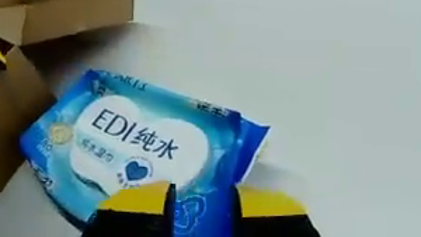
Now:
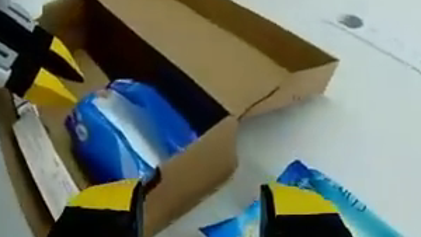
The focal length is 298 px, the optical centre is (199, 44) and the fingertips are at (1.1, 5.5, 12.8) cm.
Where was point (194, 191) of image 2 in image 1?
[20, 119]
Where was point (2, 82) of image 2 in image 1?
out of view
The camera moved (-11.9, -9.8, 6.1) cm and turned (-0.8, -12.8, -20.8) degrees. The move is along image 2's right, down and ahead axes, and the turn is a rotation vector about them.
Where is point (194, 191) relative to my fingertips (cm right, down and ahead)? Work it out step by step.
Same point in image 1: (20, 119)
Lens distortion: too large to triangulate
Depth ≈ 20.5 cm
Right of the camera ≈ -0.4 cm
Down from the camera ≈ 11.1 cm
Offset = (right, down, depth) - fingertips = (-0.4, 11.1, 20.5) - (1.1, 5.5, 12.8) = (-1.5, 5.6, 7.7) cm
Between the fingers? no
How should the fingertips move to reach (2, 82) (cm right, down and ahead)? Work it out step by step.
Same point in image 1: out of view, so can't triangulate
Depth ≈ 19.4 cm
Right of the camera ≈ -15.4 cm
Down from the camera ≈ 2.9 cm
Offset = (right, down, depth) - fingertips = (-15.4, 2.9, 19.4) - (1.1, 5.5, 12.8) = (-16.5, -2.6, 6.6) cm
Between the fingers? no
